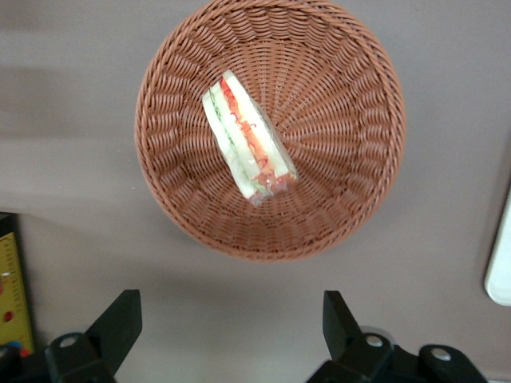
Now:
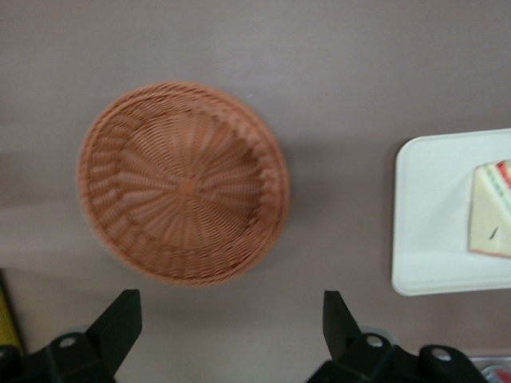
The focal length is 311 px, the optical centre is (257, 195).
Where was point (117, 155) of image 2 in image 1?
[186, 85]
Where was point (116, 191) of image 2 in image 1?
[176, 132]
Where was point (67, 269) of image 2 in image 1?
[96, 224]
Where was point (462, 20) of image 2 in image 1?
out of view
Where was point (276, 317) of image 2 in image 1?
hidden
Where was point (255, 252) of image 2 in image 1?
[342, 227]
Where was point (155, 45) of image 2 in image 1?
out of view
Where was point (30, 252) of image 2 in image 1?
[55, 198]
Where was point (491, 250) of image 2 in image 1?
out of view
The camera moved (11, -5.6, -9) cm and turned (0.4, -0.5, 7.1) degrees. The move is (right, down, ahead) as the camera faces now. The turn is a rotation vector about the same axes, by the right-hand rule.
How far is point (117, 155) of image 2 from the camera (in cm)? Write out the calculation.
In image 1: (186, 85)
Lens distortion: small
Without the rotation = (186, 85) rotated by (-0.4, 0.5, -7.1) degrees = (176, 97)
Disparity in x = 176 - 117 = 59 px
Pixels from centre = 176 - 257 = -81 px
Depth = (focal length * move right - pixels from centre * move ahead) / disparity = (311 * 11 - (-81) * (-9)) / 59 = (3421 - 729) / 59 = 2692 / 59 = 45.6 cm
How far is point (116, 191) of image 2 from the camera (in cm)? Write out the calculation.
In image 1: (176, 132)
Lens distortion: small
Without the rotation = (176, 132) rotated by (-0.4, 0.5, -7.1) degrees = (172, 145)
Disparity in x = 172 - 116 = 56 px
Pixels from centre = 172 - 257 = -85 px
Depth = (focal length * move right - pixels from centre * move ahead) / disparity = (311 * 11 - (-85) * (-9)) / 56 = (3421 - 765) / 56 = 2656 / 56 = 47.4 cm
